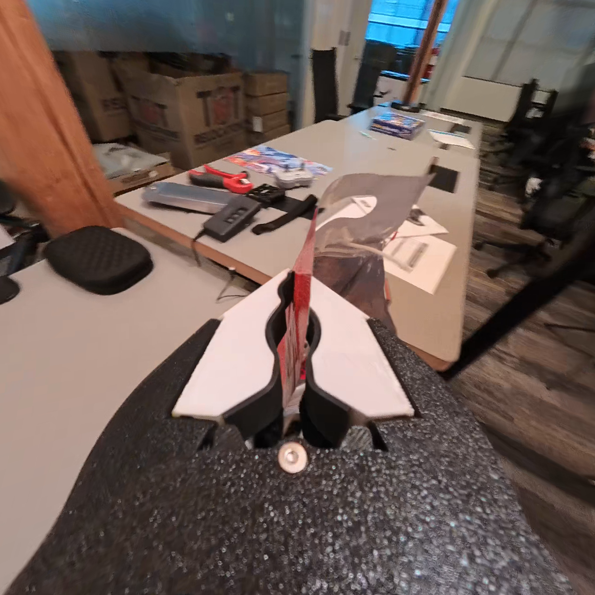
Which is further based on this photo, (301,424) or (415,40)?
(415,40)

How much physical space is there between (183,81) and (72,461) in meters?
2.92

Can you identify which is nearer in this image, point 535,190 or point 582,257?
point 582,257

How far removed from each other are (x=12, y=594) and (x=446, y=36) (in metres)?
7.52

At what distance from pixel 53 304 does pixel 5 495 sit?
0.28 metres

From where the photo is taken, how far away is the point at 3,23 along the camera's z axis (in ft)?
1.37

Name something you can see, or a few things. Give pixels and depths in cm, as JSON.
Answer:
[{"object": "power adapter", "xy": [231, 217], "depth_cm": 52.2}, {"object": "grey table", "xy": [80, 338], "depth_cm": 40.0}, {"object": "stand-up pouch", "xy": [363, 225], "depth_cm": 16.3}, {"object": "black padded case", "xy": [96, 257], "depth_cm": 47.2}]

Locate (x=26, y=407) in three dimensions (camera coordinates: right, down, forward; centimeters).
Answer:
(-35.5, 14.4, 32.7)

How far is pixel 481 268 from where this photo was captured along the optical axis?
6.772 ft

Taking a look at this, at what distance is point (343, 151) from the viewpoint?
100.5 centimetres

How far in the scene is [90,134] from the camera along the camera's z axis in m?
2.38

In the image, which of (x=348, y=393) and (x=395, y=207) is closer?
(x=348, y=393)

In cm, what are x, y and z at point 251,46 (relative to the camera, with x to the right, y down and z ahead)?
(-48.8, -266.3, 264.7)

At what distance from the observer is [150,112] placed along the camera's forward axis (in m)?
2.42

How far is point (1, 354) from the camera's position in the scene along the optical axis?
37.0 cm

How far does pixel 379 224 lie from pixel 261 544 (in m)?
0.16

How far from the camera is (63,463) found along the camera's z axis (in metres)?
0.29

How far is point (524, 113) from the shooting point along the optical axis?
12.121 feet
